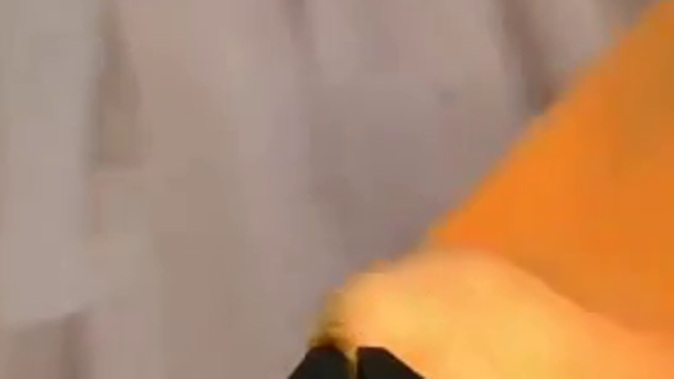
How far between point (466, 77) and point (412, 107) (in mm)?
29

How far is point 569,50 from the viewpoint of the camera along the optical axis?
385 mm

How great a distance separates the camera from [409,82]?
38.7 cm

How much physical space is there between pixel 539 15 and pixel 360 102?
95 mm

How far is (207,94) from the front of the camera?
1.302ft

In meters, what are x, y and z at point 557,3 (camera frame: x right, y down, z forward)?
(0.104, -0.088, 0.396)

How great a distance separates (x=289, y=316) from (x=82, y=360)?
0.317ft

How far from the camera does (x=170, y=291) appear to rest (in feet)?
1.174

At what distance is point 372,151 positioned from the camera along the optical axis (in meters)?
0.375

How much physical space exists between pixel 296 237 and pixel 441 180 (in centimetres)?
7.0

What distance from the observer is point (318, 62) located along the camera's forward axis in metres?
0.397

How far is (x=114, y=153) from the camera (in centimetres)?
39.0

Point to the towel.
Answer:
(377,316)

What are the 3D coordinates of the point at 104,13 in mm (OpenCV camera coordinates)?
(-125, -94, 424)

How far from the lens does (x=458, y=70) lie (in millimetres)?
387
